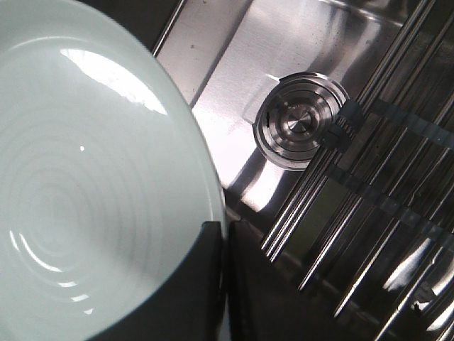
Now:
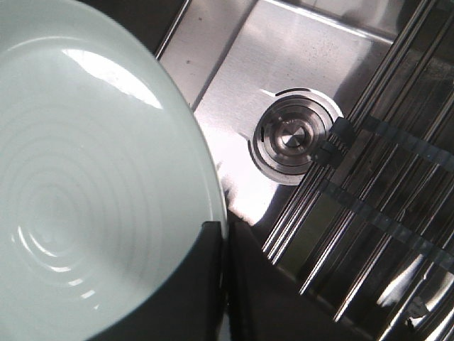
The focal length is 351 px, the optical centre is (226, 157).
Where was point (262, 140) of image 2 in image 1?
[267, 125]
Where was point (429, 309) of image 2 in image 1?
[436, 293]
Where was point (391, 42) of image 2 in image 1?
[401, 24]
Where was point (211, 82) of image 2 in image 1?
[215, 67]
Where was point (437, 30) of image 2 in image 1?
[449, 10]
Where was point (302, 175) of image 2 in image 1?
[308, 161]
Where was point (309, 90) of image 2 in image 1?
[316, 74]
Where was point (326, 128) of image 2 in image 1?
[333, 113]
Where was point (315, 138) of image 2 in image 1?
[321, 123]
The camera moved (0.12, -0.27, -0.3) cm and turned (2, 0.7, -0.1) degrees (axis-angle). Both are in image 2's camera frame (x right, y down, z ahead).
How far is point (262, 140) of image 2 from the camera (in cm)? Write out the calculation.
In image 1: (267, 125)
Lens distortion: small
Corrected for the turn = (267, 125) rotated by (-2, -0.7, 0.1) degrees = (263, 137)
Disparity in y = 137 - 140 = -3 px, too small to triangulate
Depth: about 51.4 cm
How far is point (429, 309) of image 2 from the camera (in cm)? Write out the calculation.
In image 1: (436, 293)
Lens distortion: small
Corrected for the turn = (436, 293) rotated by (-2, -0.7, 0.1) degrees = (433, 307)
Disparity in x = 433 - 429 = 4 px, too small to triangulate
Depth: about 35.2 cm
